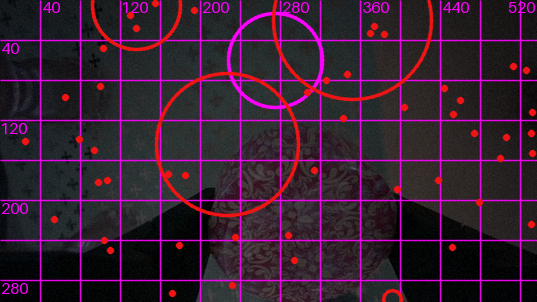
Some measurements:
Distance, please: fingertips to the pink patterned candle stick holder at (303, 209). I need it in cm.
2.8 cm away.
